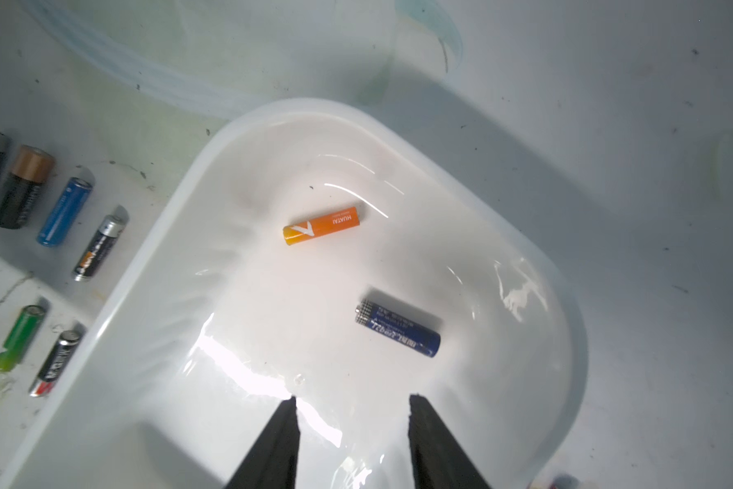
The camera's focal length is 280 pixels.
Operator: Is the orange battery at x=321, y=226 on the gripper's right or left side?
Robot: left
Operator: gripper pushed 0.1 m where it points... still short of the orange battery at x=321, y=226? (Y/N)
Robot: N
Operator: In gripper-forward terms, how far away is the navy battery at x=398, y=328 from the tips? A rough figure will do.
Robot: about 0.06 m
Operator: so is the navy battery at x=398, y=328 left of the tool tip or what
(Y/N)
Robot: N
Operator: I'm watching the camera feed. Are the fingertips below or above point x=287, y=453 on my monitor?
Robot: above
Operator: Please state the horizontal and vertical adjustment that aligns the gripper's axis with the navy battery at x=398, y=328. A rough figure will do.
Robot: right 0.03 m / down 0.02 m
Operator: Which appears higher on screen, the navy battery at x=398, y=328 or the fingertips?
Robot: the navy battery at x=398, y=328
